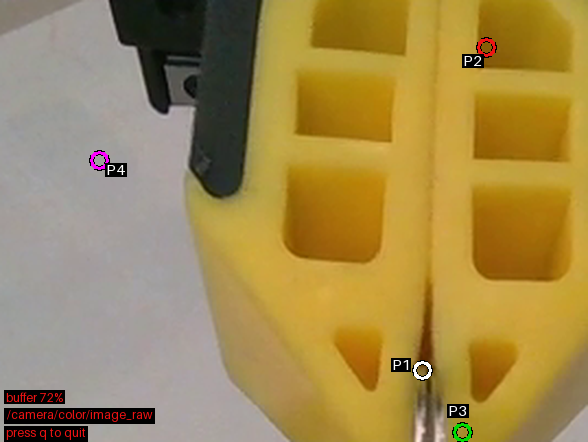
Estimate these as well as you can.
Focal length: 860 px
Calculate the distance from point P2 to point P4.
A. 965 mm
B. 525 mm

B

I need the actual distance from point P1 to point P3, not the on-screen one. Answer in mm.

7 mm

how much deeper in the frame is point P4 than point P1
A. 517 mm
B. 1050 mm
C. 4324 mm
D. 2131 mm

A

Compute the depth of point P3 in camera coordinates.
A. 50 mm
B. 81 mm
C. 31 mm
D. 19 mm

B

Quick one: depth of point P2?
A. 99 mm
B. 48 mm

A

